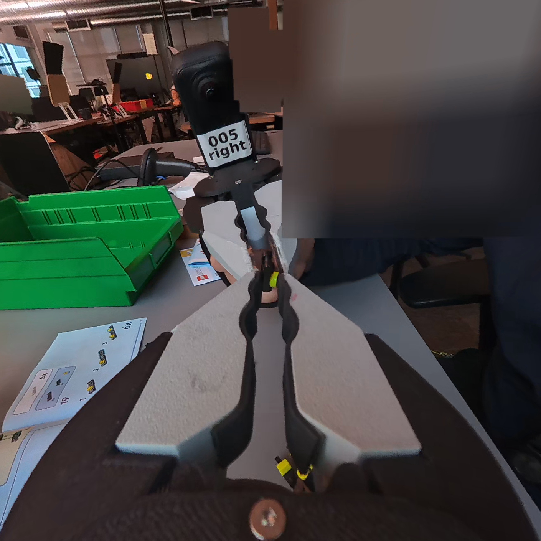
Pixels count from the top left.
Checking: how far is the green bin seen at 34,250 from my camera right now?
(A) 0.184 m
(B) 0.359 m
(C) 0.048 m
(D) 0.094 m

B

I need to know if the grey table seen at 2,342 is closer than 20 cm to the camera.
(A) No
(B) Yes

A

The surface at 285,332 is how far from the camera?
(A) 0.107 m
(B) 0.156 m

A

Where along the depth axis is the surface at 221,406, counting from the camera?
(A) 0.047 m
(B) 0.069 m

B

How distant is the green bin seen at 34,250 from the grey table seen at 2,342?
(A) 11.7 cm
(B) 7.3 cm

A

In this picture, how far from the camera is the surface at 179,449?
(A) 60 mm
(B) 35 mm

A

